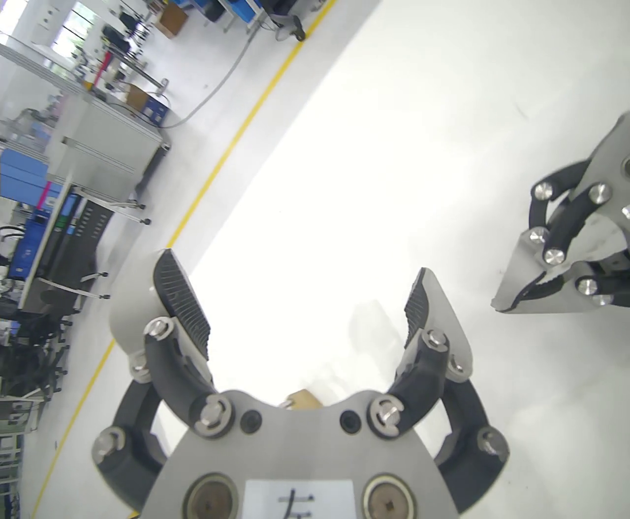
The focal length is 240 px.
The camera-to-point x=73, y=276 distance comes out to 242 centimetres.
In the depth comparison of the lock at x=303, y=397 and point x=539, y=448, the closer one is point x=539, y=448.
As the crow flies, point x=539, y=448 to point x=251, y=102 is 231 centimetres.
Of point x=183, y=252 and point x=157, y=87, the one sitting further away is point x=157, y=87.
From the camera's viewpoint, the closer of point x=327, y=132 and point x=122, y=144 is point x=327, y=132.
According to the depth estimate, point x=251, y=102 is 187 centimetres from the camera.
